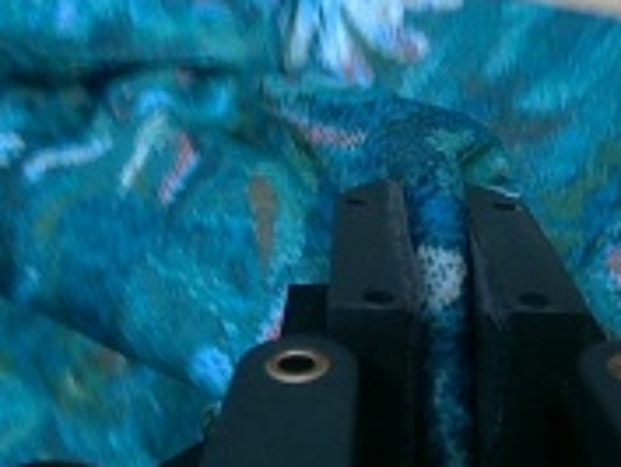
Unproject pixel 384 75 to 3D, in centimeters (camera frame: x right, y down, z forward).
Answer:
(1.6, -3.5, 16.6)

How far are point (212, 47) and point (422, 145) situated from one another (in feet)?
0.20

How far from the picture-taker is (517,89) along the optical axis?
15.6cm

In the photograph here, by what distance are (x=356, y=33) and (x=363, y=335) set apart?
112 millimetres

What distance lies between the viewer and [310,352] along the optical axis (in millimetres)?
73

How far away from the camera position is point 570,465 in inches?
2.81

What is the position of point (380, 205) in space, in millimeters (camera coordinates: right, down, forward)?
(10, -4, 104)

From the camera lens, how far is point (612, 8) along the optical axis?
18.3 centimetres

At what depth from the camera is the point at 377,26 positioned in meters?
0.17

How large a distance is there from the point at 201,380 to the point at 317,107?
0.218 feet

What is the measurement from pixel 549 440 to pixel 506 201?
37mm

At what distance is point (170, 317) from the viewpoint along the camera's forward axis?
119 mm

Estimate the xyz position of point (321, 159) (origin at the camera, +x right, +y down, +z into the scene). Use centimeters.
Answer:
(0.2, -1.4, 14.1)

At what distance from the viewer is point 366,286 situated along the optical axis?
0.08 meters

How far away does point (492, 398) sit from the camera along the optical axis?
0.08 metres

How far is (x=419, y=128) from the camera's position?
14.1 cm

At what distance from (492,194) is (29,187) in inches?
3.51
